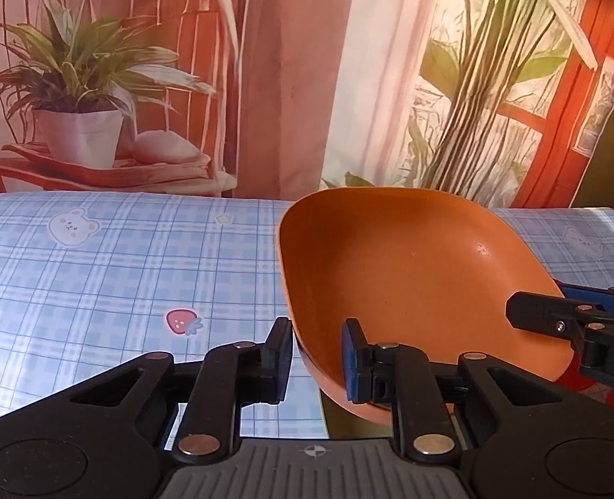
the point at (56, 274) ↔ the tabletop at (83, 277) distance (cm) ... 3
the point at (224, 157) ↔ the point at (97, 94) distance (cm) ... 17
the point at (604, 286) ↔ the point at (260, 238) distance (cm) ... 38
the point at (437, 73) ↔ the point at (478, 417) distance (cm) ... 40
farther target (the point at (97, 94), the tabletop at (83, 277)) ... point at (97, 94)
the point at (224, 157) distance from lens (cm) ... 47
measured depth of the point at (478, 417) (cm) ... 8
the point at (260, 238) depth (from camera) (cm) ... 36
